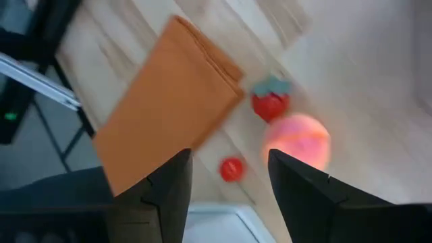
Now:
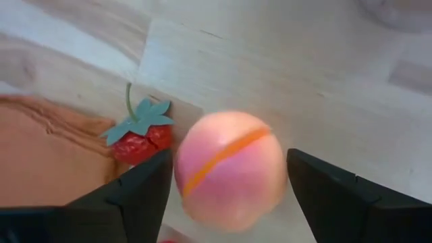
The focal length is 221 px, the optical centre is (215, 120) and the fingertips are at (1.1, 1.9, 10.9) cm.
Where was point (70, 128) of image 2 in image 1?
[217, 62]
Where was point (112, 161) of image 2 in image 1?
[235, 97]
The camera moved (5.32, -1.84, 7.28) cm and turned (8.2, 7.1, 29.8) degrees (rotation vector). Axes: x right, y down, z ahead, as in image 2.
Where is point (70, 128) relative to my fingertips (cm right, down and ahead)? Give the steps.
Same point in image 1: (217, 62)
Lens distortion: small
Corrected for the turn = (217, 62) rotated by (-8.2, -7.1, -29.8) degrees = (170, 106)
Parallax in x = 170 - 70 = 100 px
Pixels from centre = 170 - 215 = -45 px
Depth = (focal length × move right - pixels from centre × move ahead) / parallax = (221 × 5.32 - (-45) × 7.28) / 100 = (1175.72 - (-327.6)) / 100 = 1503.32 / 100 = 15.0 cm
Right of the camera = (x - centre x) × depth / focal length = (70 - 215) × 15.0 / 221 = -9.8 cm
Down from the camera = (y - centre y) × depth / focal length = (128 - 120) × 15.0 / 221 = 0.5 cm
Offset = (right, down, depth) - fingertips = (-9.8, 0.5, 15.0) - (1.1, 1.9, 10.9) = (-10.9, -1.4, 4.1) cm
Is that point where the fingertips would close? no
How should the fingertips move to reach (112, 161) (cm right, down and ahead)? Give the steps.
Same point in image 1: (235, 97)
Lens distortion: small
Corrected for the turn = (235, 97) rotated by (-8.2, -7.1, -29.8) degrees = (203, 127)
Parallax in x = 203 - 112 = 91 px
Pixels from centre = 203 - 215 = -12 px
Depth = (focal length × move right - pixels from centre × move ahead) / parallax = (221 × 5.32 - (-12) × 7.28) / 91 = (1175.72 - (-87.36)) / 91 = 1263.08 / 91 = 13.9 cm
Right of the camera = (x - centre x) × depth / focal length = (112 - 215) × 13.9 / 221 = -6.5 cm
Down from the camera = (y - centre y) × depth / focal length = (161 - 120) × 13.9 / 221 = 2.6 cm
Offset = (right, down, depth) - fingertips = (-6.5, 2.6, 13.9) - (1.1, 1.9, 10.9) = (-7.6, 0.7, 3.0) cm
Is that point where the fingertips would close? no
